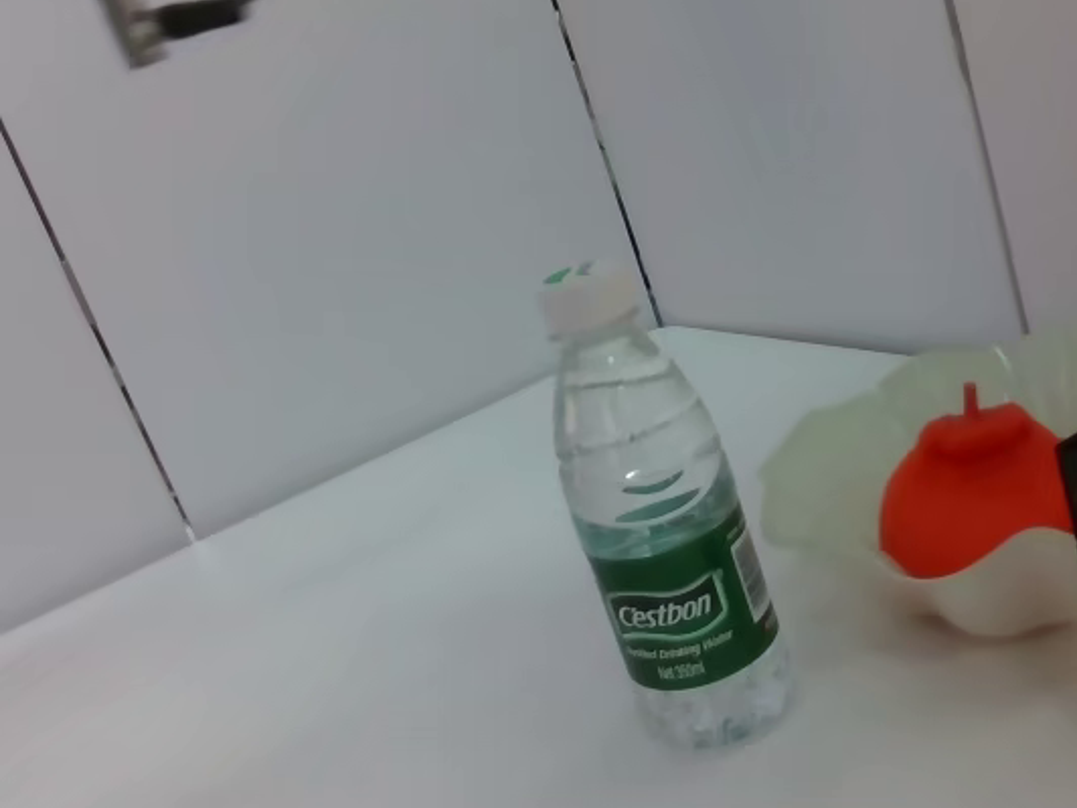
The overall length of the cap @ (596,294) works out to 3.4 centimetres.
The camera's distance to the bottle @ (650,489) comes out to 42.2 centimetres.
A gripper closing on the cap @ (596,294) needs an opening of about 2.3 centimetres.
